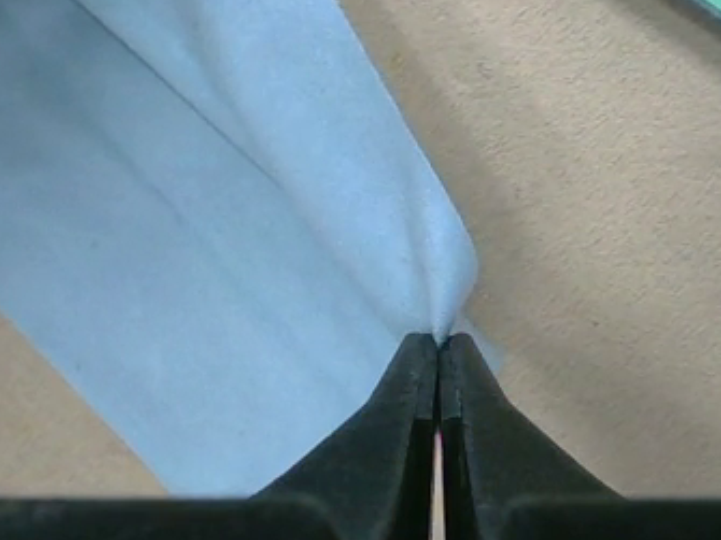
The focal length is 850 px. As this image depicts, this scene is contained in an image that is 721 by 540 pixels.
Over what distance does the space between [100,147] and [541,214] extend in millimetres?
93

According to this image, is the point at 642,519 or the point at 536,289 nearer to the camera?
the point at 642,519

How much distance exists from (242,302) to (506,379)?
5.9cm

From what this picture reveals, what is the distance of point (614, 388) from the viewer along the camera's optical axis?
17.2 centimetres

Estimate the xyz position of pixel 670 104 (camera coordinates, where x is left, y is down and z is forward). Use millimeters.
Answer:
(-59, -32, 155)

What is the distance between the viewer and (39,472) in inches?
8.26

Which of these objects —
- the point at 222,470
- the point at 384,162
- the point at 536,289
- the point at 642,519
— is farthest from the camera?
the point at 222,470

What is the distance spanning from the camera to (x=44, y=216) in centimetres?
19.0

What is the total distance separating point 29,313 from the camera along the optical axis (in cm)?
19.8

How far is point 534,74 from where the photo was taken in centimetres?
15.9

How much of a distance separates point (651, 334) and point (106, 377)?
121 mm

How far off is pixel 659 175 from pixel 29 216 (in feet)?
0.438

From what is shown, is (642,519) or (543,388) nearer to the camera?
(642,519)

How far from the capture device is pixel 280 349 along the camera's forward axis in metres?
0.185

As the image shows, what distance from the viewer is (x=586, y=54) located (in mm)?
156

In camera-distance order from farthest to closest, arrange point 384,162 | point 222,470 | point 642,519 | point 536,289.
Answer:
point 222,470 > point 536,289 > point 384,162 > point 642,519

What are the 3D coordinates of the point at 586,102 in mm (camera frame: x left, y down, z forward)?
(-43, -32, 159)

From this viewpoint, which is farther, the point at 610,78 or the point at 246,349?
the point at 246,349

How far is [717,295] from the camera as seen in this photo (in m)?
0.162

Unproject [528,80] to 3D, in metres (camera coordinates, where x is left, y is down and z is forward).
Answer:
(-0.032, -0.036, 0.160)

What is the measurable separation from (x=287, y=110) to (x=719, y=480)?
0.383 ft

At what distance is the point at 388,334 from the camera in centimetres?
17.9

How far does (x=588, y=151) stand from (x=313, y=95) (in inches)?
2.14
